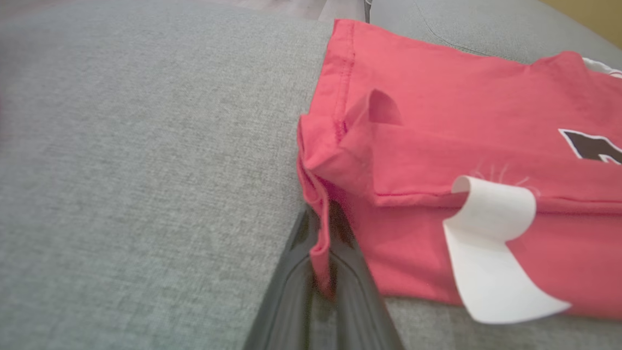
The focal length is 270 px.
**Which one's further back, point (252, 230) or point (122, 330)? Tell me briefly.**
Of point (252, 230) and point (122, 330), the one with the larger depth is point (252, 230).

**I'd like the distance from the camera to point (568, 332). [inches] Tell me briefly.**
Measured from the camera, point (568, 332) is 3.0 inches away.

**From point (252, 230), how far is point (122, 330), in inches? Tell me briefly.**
The straight-line distance between point (252, 230) and point (122, 330) is 1.7 inches.

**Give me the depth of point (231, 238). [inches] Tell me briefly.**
The estimated depth of point (231, 238) from the camera is 3.4 inches.

